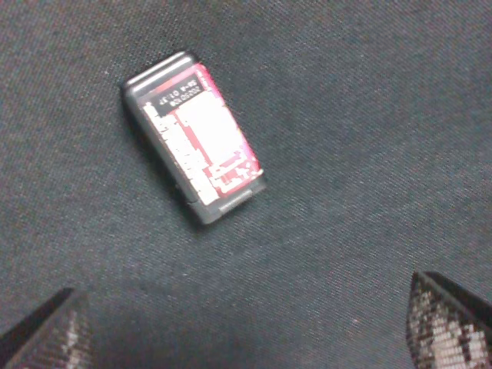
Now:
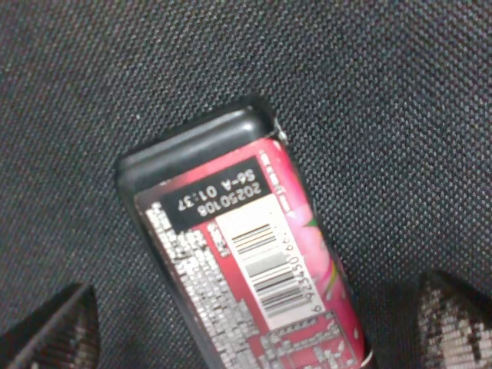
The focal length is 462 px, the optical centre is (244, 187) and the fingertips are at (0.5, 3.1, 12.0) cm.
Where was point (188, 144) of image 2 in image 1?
[160, 69]
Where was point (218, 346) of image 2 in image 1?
[188, 176]
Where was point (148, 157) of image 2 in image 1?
[140, 79]
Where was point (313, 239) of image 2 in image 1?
[227, 113]
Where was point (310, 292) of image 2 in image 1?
[230, 140]
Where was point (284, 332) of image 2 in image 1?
[220, 163]
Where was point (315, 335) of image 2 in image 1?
[235, 161]
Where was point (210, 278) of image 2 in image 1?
[180, 140]
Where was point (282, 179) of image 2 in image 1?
[209, 83]
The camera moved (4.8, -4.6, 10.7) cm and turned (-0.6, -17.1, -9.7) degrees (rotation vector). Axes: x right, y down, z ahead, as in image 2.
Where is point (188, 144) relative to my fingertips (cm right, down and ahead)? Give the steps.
Match in image 1: (160, 69)
Lens distortion: small
With the camera's turn undone = (160, 69) rotated by (0.6, 17.1, 9.7) degrees = (320, 63)
Shift in x = 320 - 188 = 132 px
Pixels from centre = 320 - 244 = 76 px
Depth = (focal length * move right - pixels from centre * move ahead) / shift = (462 * 4.8 - 76 * 10.7) / 132 = (2217.6 - 813.2) / 132 = 1404.4 / 132 = 10.6 cm
Right of the camera = (x - centre x) * depth / focal length = (188 - 244) * 10.6 / 462 = -1.3 cm
Down from the camera = (y - centre y) * depth / focal length = (144 - 187) * 10.6 / 462 = -1.0 cm
Offset = (right, down, depth) - fingertips = (-1.3, -1.0, 10.6) - (0.5, 3.1, 12.0) = (-1.8, -4.1, -1.4) cm
Would closing now pinch that exact spot? no
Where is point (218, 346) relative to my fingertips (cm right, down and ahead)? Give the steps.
Match in image 1: (188, 176)
Lens distortion: small
With the camera's turn undone = (188, 176) rotated by (0.6, 17.1, 9.7) degrees = (329, 173)
Shift in y = 173 - 346 = -173 px
Pixels from centre = 173 - 187 = -14 px
Depth = (focal length * move down - pixels from centre * move ahead) / shift = (462 * (-4.6) - (-14) * 10.7) / (-173) = (-2125.2 - (-149.8)) / (-173) = -1975.4 / (-173) = 11.4 cm
Right of the camera = (x - centre x) * depth / focal length = (218 - 244) * 11.4 / 462 = -0.6 cm
Down from the camera = (y - centre y) * depth / focal length = (346 - 187) * 11.4 / 462 = 3.9 cm
Offset = (right, down, depth) - fingertips = (-0.6, 3.9, 11.4) - (0.5, 3.1, 12.0) = (-1.1, 0.8, -0.6) cm
Would closing now pinch that exact spot? yes
